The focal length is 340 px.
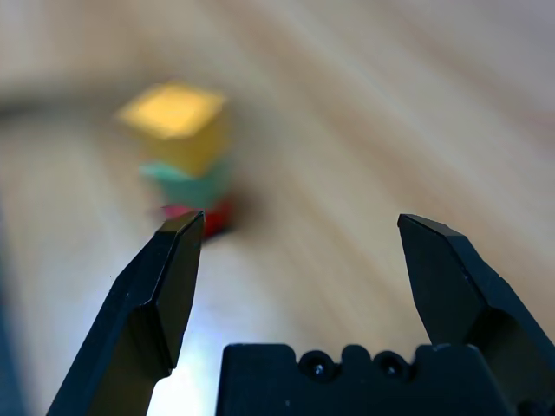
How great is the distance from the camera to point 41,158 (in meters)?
0.33

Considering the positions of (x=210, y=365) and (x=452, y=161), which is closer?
(x=210, y=365)

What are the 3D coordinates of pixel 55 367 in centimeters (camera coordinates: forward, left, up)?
(23.2, 14.8, -11.0)

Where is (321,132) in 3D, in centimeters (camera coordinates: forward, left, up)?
(34.9, -5.0, 7.6)

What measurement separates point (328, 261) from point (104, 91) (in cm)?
31.3

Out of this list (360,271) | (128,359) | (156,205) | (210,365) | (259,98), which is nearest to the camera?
(128,359)

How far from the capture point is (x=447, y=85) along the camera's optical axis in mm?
385

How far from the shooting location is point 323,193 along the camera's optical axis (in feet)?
1.01

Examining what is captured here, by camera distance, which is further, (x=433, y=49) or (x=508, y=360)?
(x=433, y=49)

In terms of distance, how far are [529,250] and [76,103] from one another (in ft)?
1.51

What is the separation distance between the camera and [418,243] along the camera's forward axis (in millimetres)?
114

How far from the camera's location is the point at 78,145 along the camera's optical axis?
0.34 meters

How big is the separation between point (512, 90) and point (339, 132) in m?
0.21

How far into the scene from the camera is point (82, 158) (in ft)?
1.09

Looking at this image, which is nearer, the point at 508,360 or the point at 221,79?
the point at 508,360

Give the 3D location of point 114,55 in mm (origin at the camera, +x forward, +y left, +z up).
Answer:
(421, 194, 187)

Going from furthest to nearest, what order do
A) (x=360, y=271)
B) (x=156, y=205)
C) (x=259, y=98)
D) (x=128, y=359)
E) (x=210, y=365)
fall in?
(x=259, y=98)
(x=156, y=205)
(x=360, y=271)
(x=210, y=365)
(x=128, y=359)

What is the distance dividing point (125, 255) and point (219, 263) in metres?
0.08

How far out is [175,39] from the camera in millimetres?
439

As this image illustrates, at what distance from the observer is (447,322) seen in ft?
0.31

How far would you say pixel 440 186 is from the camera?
31.0 centimetres

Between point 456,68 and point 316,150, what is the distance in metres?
0.21

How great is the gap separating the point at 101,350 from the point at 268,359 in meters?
0.03
